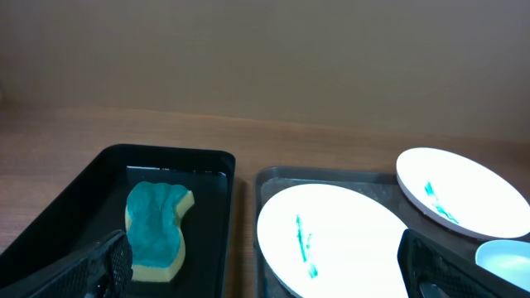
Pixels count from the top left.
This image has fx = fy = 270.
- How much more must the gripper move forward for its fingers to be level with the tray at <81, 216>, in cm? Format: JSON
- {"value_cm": 17.7}
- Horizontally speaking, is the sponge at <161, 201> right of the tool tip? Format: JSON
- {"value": false}
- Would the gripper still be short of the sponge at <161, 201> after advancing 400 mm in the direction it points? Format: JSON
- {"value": false}
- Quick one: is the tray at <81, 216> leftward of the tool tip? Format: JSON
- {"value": true}
